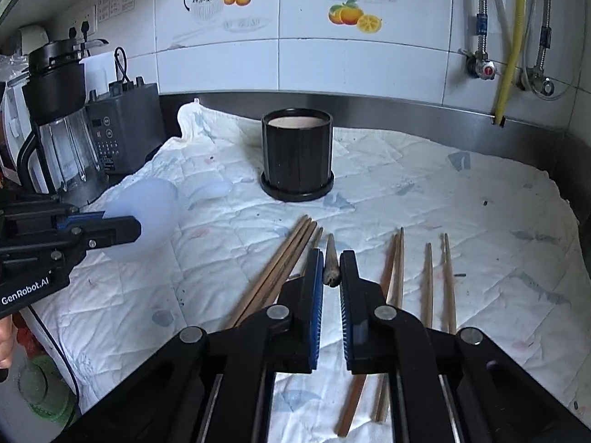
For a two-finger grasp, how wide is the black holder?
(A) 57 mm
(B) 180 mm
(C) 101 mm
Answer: (C)
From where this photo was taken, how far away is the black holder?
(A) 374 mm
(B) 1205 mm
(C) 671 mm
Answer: (A)
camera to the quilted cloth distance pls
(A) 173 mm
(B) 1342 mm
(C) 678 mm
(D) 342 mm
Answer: (D)
